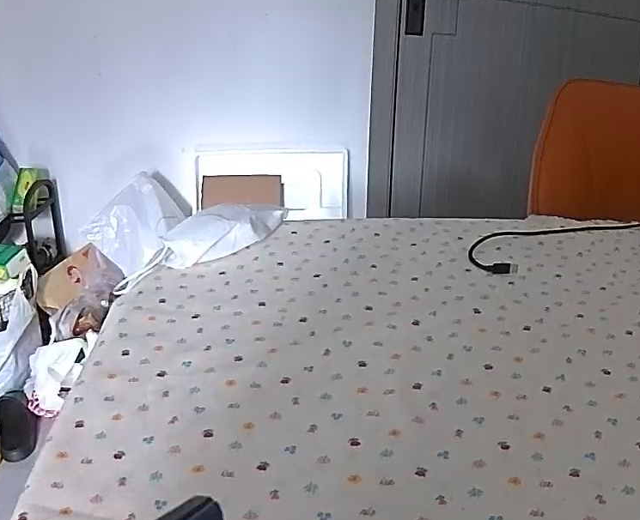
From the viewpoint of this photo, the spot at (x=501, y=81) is 183.1 centimetres away.
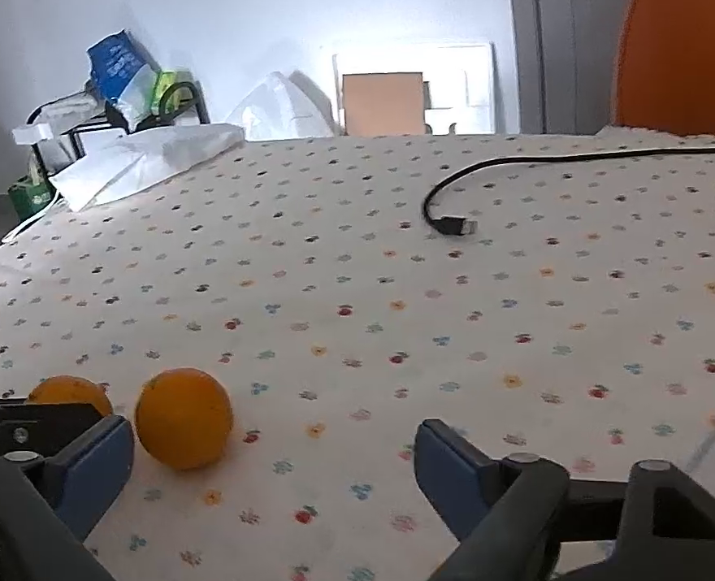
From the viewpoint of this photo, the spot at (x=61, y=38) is 183.5 centimetres away.
